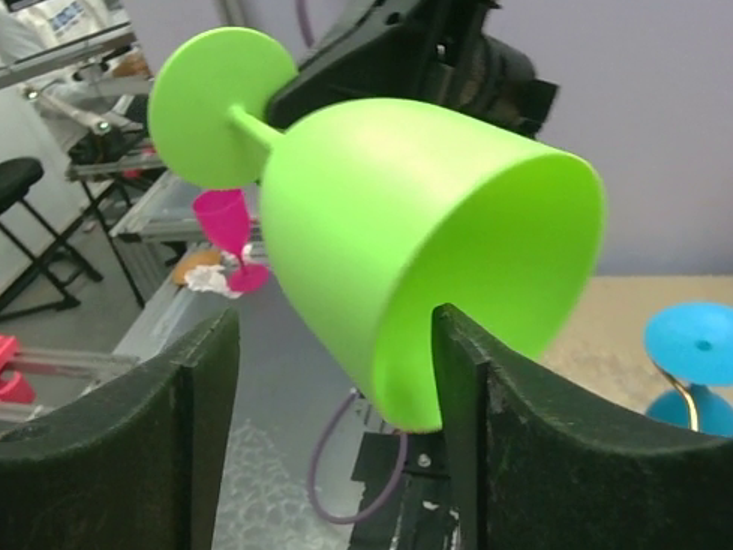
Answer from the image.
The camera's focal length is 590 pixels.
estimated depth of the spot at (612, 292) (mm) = 833
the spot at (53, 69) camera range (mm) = 1181
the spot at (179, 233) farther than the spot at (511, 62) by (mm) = 953
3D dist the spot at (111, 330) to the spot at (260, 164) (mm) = 2362
